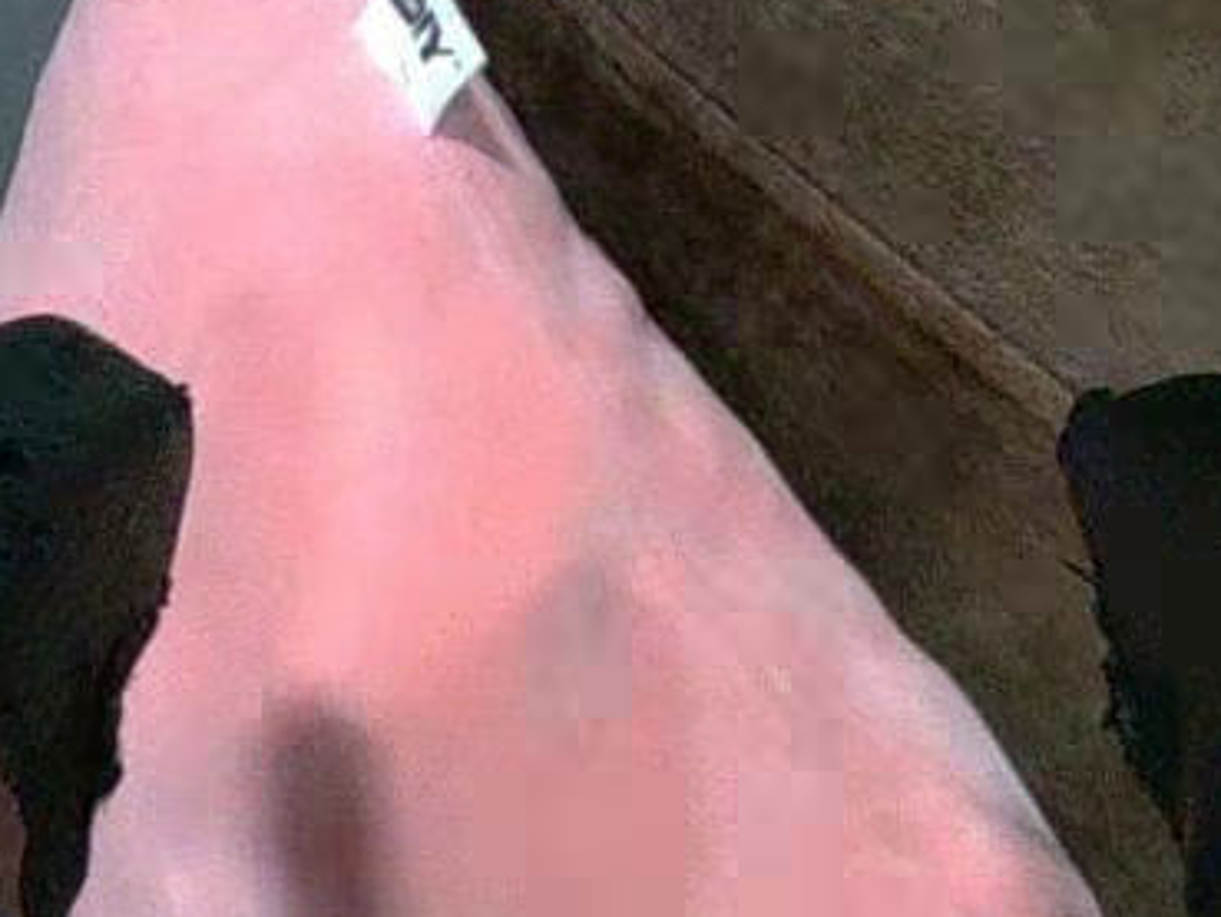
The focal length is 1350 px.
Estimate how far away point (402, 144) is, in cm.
20.0
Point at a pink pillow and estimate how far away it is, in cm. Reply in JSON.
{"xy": [544, 772], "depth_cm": 15.1}
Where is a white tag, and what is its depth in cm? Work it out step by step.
Pixel: (411, 28)
Edge pixels: (381, 72), (462, 15)
Span in the image = √((462 − 381)² + (72 − 15)²) = 99 px
Real span ≈ 1.5 cm
Distance = focal length × real span / span in the image = 1350 × 1.5 / 99 = 20.5 cm
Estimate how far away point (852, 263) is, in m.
0.181
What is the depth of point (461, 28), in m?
0.206
